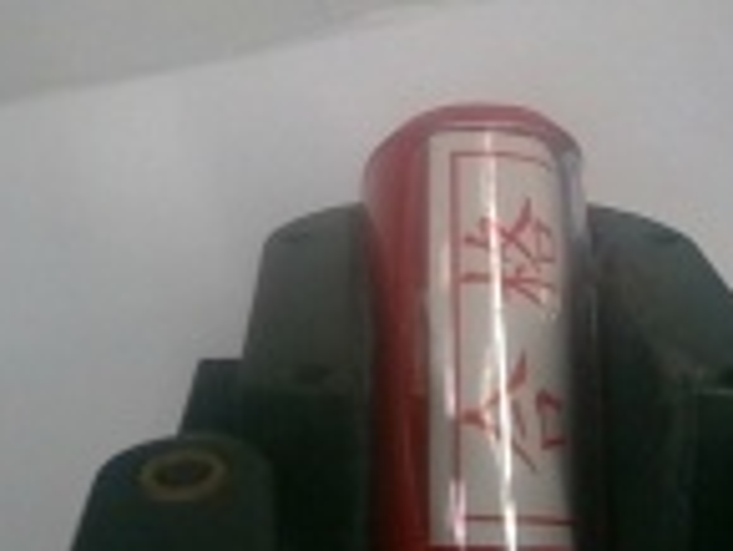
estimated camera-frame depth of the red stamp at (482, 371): 8.5cm
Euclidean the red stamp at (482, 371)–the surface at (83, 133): 7.7cm
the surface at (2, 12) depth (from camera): 15.0cm
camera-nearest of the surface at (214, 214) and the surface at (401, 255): the surface at (401, 255)
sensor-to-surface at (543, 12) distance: 14.8cm
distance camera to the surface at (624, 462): 8.2cm
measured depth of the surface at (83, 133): 14.2cm
